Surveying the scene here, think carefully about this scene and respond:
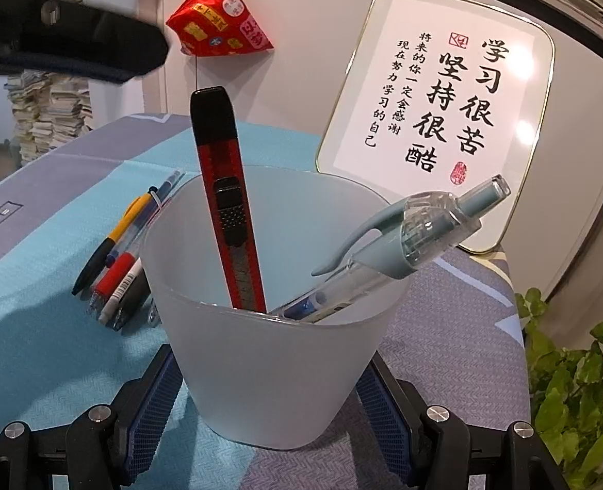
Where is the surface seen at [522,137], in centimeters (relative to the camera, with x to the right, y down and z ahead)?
(19.2, -9.5, 21.5)

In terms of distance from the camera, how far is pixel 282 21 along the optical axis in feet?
1.681

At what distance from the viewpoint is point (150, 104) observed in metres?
0.678

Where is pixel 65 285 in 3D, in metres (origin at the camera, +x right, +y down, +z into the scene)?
(-0.158, 0.025, 0.171)

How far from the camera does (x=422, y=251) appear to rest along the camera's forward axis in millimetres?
64

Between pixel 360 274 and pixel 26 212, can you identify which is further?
pixel 26 212

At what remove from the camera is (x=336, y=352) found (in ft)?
0.238

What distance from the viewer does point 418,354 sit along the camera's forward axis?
166 millimetres

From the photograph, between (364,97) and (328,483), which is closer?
(328,483)

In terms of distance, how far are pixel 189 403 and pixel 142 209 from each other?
0.561 feet

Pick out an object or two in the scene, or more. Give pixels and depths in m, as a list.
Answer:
- pens [117,266]: 0.181 m
- cup [272,323]: 0.065 m

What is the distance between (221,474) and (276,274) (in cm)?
9.0

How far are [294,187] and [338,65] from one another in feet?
1.773

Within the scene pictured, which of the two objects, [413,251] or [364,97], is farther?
[364,97]

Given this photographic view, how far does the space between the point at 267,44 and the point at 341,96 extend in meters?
0.366

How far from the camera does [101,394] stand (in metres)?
0.121

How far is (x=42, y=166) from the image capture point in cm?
30.8

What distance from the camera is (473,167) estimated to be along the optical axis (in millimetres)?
241
